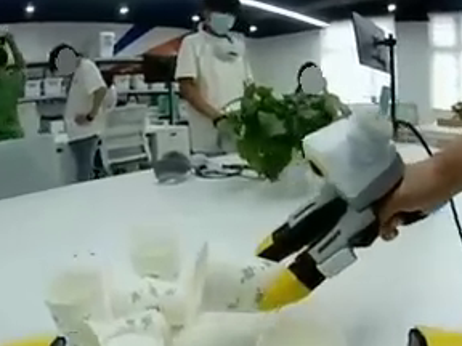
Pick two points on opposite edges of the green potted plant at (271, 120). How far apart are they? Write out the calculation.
Actual size ≈ 24.0 cm
Edges: (239, 154), (298, 93)
Apparent size = √((298 − 239)² + (154 − 93)²) = 85 px
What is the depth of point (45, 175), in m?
1.077
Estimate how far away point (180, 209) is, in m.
0.864
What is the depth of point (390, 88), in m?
2.153
